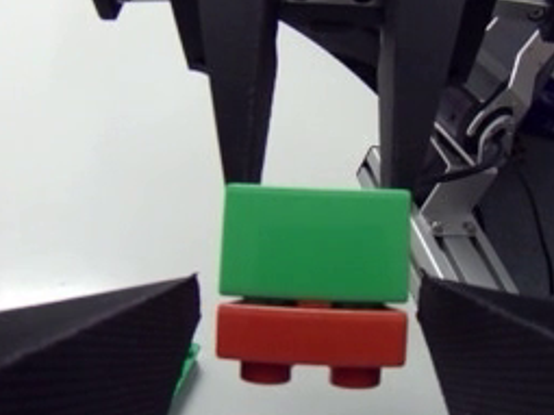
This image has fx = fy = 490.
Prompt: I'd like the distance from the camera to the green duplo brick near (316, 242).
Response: Around 81 mm.

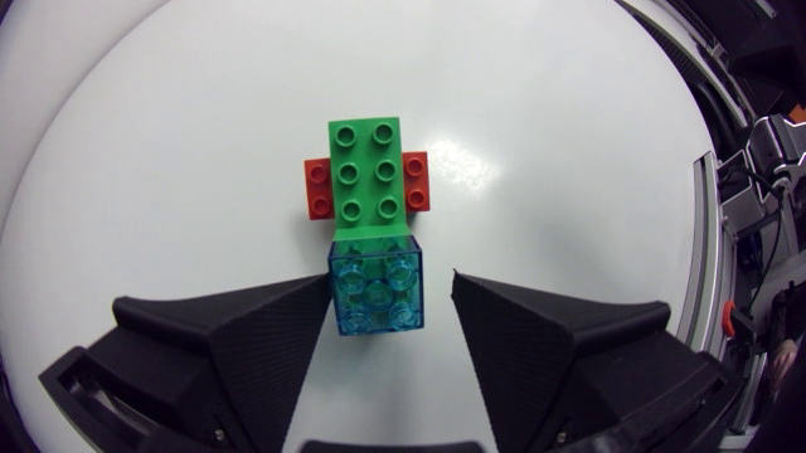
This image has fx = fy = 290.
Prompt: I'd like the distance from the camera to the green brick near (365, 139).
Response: Around 117 mm.

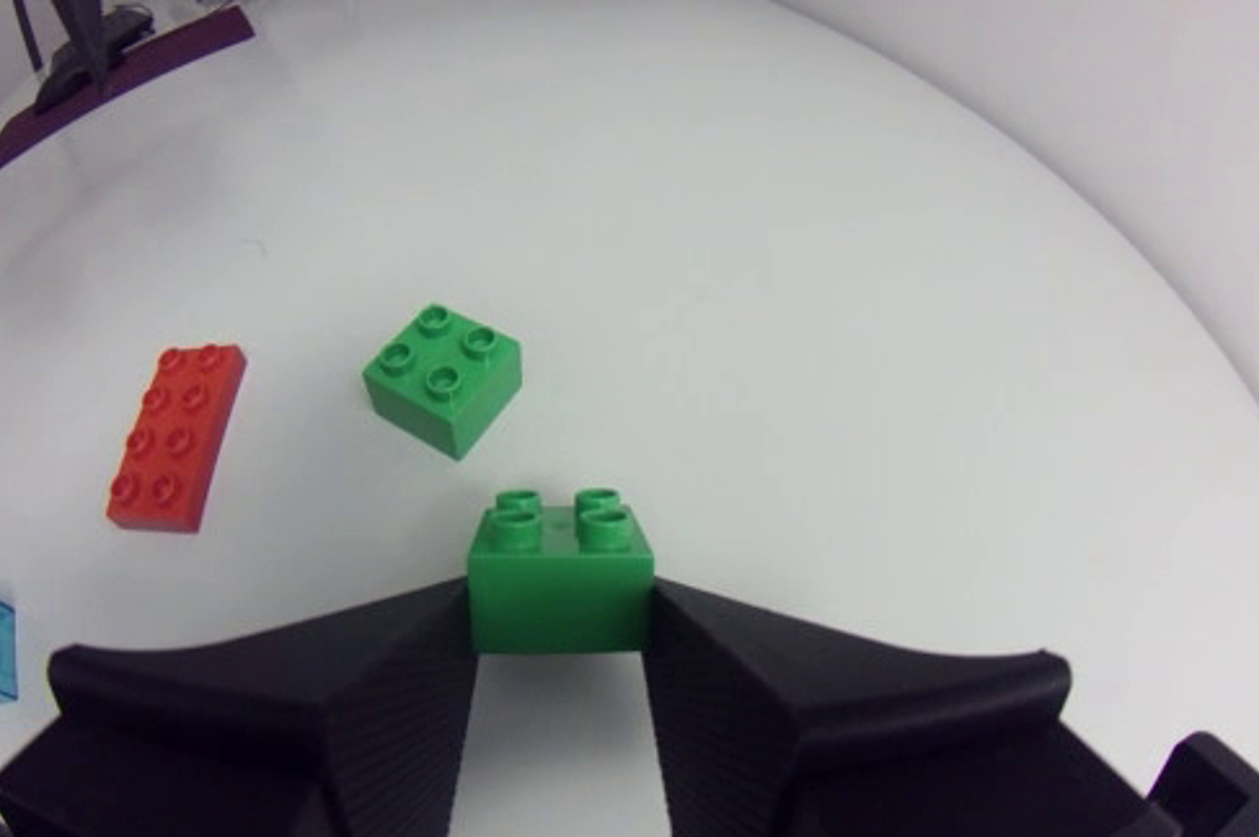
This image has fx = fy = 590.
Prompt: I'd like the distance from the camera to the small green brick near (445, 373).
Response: Around 149 mm.

